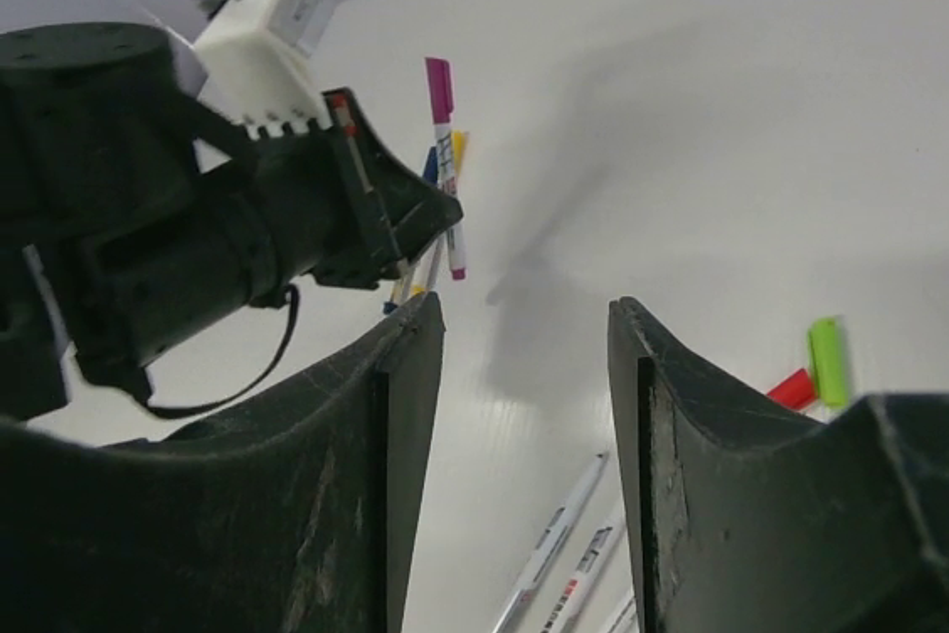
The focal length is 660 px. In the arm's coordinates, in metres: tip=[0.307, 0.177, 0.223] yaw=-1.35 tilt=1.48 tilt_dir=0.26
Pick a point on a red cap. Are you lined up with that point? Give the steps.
Red cap: pixel (795, 389)
Spot straight below the gripper: (761, 490)
Error right in the picture ≈ 0.025 m
Error up in the picture ≈ 0.042 m
Picture right, in the arm's axes = (cos(yaw), sin(yaw)) = (cos(-1.35), sin(-1.35)) = (0.219, -0.976)
Picture up, in the arm's axes = (-sin(yaw), cos(yaw)) = (0.976, 0.219)
Move = error right · picture right + error up · picture up = 0.025 · (0.219, -0.976) + 0.042 · (0.976, 0.219) = (0.046, -0.015) m
Goal = tip + move = (0.307, 0.177) + (0.046, -0.015) = (0.353, 0.162) m
Length of the move = √(0.046² + (-0.015)²) = 0.048 m
Lined up (within 0.02 m)? 0.048 ≥ 0.02, so no
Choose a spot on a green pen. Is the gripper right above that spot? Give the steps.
Green pen: pixel (825, 335)
Spot straight below the gripper: (761, 490)
Error right in the picture ≈ 0.043 m
Error up in the picture ≈ 0.065 m
Picture right, in the arm's axes = (cos(yaw), sin(yaw)) = (cos(-1.35), sin(-1.35)) = (0.219, -0.976)
Picture up, in the arm's axes = (-sin(yaw), cos(yaw)) = (0.976, 0.219)
Move = error right · picture right + error up · picture up = 0.043 · (0.219, -0.976) + 0.065 · (0.976, 0.219) = (0.073, -0.028) m
Goal = tip + move = (0.307, 0.177) + (0.073, -0.028) = (0.380, 0.149) m
Length of the move = √(0.073² + (-0.028)²) = 0.078 m
Lined up (within 0.02 m)? 0.078 ≥ 0.02, so no
